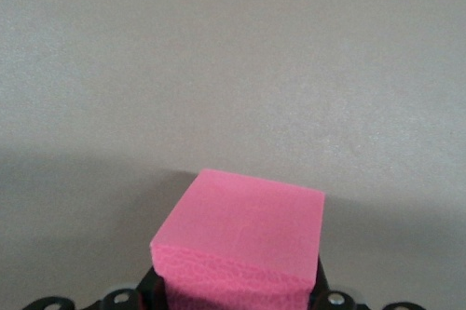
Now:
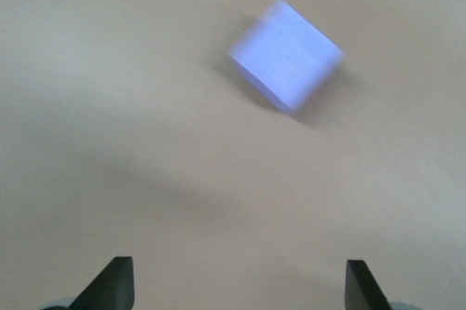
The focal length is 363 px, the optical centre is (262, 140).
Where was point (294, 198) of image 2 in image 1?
out of view
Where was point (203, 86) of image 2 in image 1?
out of view
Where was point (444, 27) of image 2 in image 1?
out of view
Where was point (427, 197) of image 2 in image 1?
out of view
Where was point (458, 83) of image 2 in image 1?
out of view
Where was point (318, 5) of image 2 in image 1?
out of view
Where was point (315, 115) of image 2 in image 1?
out of view
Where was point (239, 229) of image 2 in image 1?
out of view
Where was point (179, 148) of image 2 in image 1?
out of view
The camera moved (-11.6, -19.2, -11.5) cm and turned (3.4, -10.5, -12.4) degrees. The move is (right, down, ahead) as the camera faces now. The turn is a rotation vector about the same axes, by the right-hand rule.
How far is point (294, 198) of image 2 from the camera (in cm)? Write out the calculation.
Same point in image 1: out of view, so can't triangulate
Depth by eye ≈ 33.7 cm
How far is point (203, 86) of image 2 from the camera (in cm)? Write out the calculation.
Same point in image 1: out of view, so can't triangulate
Depth by eye ≈ 34.3 cm
